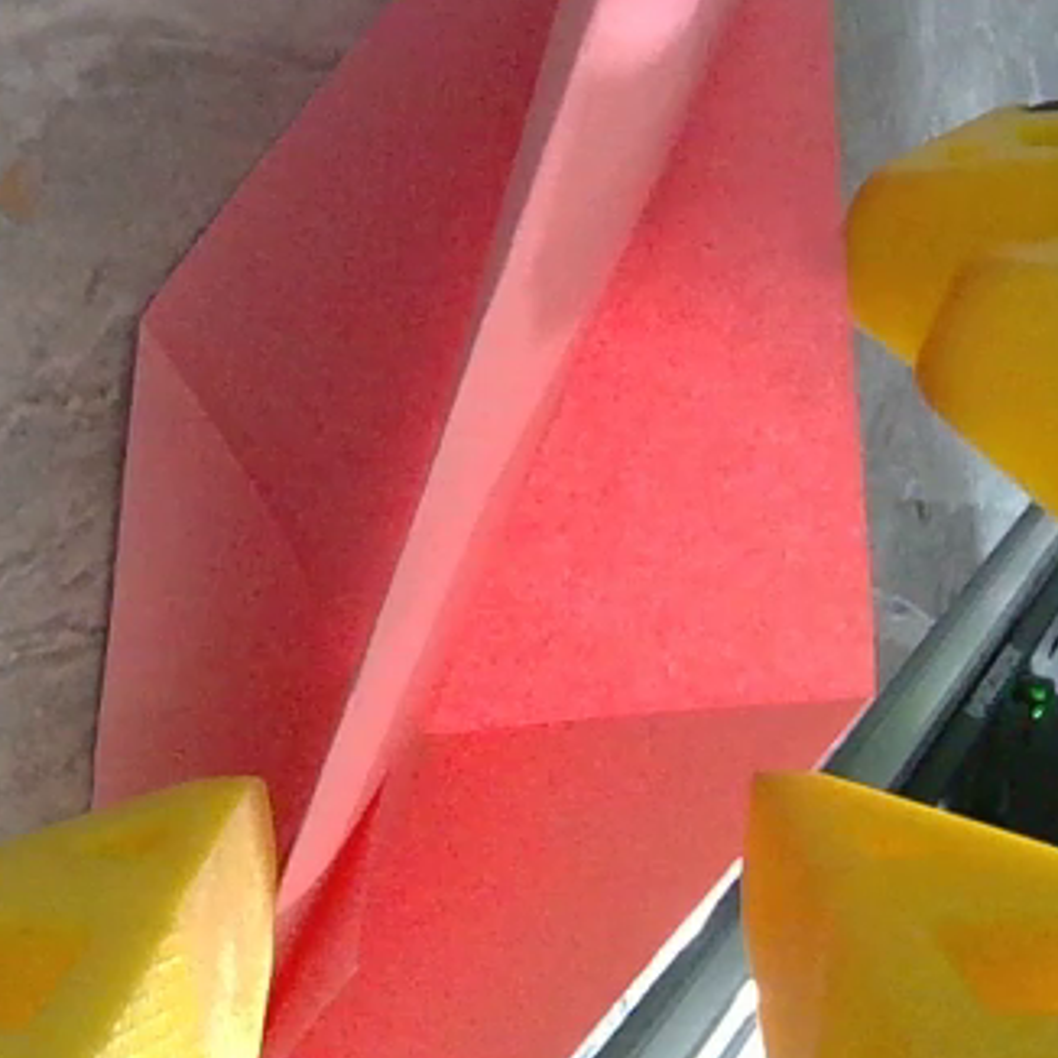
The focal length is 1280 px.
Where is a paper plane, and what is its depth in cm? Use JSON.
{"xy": [569, 433], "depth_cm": 12.8}
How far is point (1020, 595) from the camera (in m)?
0.406
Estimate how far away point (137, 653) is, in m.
0.118
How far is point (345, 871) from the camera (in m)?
0.119
